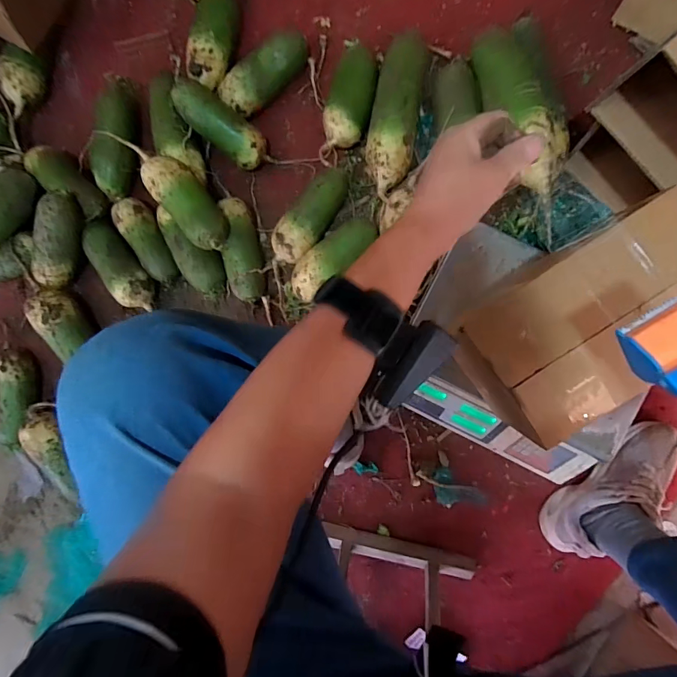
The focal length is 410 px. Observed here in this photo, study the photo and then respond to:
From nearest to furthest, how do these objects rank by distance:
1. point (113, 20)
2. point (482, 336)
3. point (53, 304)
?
point (482, 336)
point (53, 304)
point (113, 20)

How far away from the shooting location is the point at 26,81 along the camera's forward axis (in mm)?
681

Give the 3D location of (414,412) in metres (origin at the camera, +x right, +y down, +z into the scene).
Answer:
(0.127, 0.123, 0.678)

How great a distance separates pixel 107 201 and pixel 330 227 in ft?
1.23

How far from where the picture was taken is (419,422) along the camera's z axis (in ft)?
2.23

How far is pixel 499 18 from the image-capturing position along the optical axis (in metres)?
0.67

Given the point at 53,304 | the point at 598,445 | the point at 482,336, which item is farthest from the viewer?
the point at 53,304

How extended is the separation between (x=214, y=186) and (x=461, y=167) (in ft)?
1.74

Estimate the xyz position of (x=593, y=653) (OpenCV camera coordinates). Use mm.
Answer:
(400, 495, 638)

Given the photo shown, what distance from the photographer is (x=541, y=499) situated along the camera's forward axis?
65.1 cm

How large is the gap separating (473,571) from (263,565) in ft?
1.82

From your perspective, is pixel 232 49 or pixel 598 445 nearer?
pixel 598 445

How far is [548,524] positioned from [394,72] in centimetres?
73.3

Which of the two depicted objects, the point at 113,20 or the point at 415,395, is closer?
the point at 415,395

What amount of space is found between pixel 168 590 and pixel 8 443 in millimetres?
743

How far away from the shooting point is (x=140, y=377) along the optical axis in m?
0.27

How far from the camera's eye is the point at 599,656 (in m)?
0.63

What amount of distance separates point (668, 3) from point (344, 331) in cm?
82.5

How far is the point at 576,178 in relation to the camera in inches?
25.88

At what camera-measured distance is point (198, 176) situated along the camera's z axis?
2.133 ft

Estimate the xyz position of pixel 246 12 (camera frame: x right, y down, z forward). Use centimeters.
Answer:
(-15.9, -56.6, 70.5)

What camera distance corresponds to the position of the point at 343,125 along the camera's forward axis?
0.63m

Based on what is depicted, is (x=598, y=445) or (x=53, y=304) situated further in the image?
(x=53, y=304)
